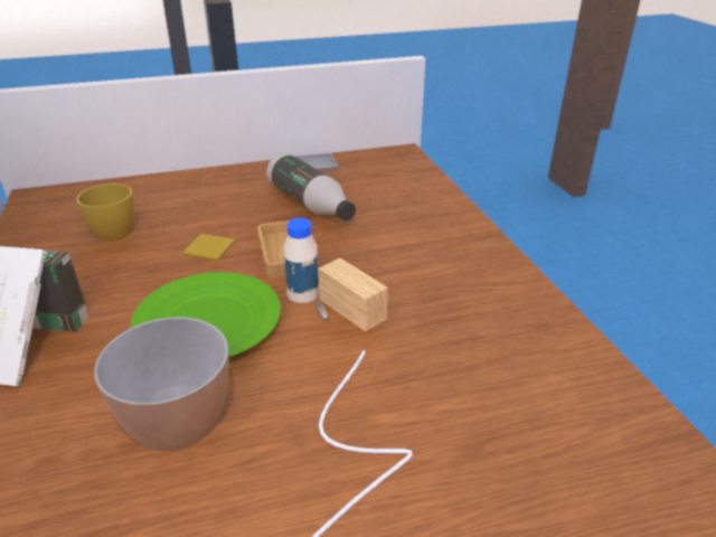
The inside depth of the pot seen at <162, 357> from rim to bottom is 0.081 meters.
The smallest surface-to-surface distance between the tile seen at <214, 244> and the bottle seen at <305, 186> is 0.132 meters.
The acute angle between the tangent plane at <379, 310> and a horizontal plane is 90°.
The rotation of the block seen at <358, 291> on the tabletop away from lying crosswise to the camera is 48°.
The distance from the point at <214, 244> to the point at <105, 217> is 0.161 meters.
